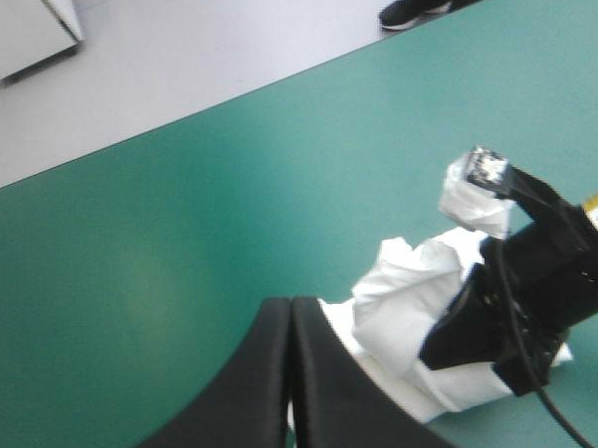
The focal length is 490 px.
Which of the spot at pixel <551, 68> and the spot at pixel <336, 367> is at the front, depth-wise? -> spot at pixel <336, 367>
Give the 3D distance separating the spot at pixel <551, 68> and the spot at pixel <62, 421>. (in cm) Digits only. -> 65.7
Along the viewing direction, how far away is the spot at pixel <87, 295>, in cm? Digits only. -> 57.2
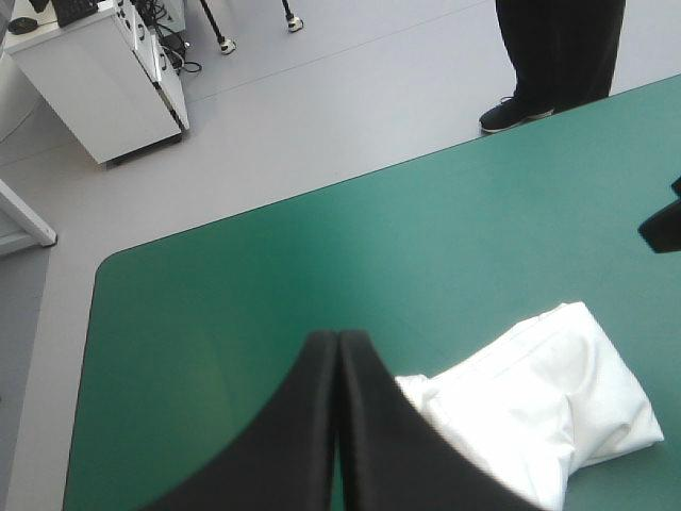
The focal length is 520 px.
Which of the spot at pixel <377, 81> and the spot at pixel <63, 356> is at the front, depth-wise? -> spot at pixel <63, 356>
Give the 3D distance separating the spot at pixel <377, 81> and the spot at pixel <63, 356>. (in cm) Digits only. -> 156.3
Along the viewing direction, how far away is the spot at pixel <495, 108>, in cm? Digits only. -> 183.3
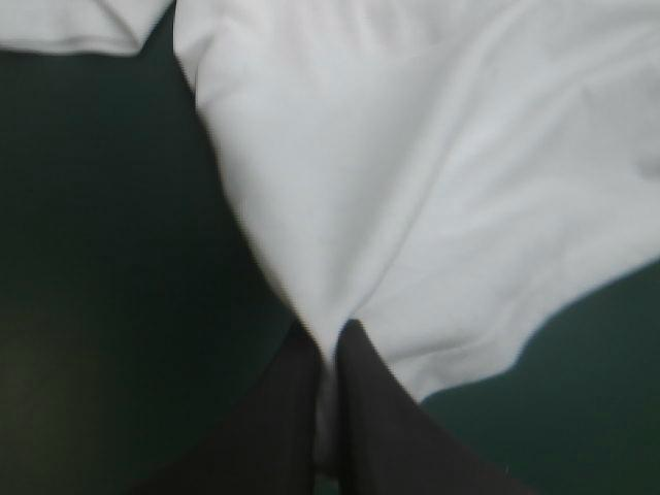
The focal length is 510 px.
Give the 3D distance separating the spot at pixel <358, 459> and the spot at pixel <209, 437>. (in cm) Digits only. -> 2.1
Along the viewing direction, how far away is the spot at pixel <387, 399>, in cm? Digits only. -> 8.2
